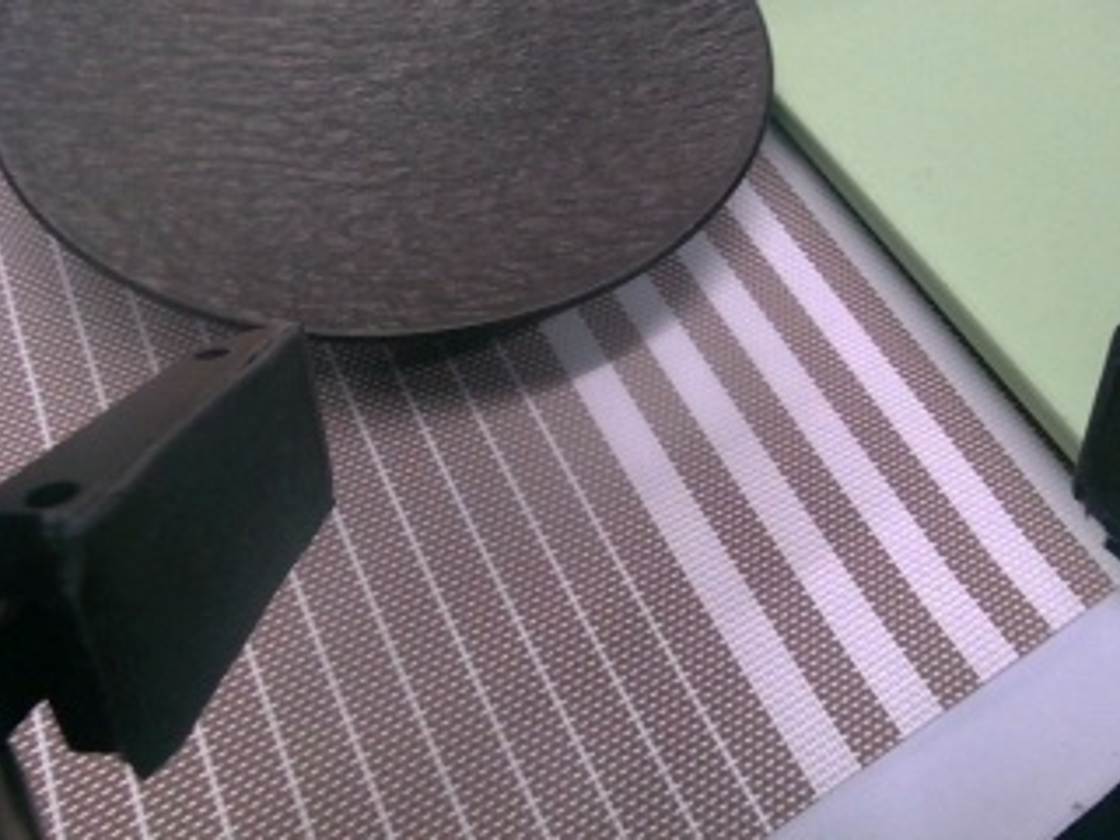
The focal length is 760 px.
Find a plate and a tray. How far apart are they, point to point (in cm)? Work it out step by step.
Plate: at (379, 148), depth ≈ 20.8 cm
Tray: at (1104, 159), depth ≈ 24.8 cm
Gap in the image plane ≈ 22.4 cm
Depth gap = 24.8 - 20.8 = 4.0 cm
Total distance = √(gap in the image plane² + depth gap²) = √(22.4² + 4.0²) = 22.8 cm
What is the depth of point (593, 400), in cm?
18.7
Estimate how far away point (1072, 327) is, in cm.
21.3
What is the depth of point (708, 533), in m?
0.175
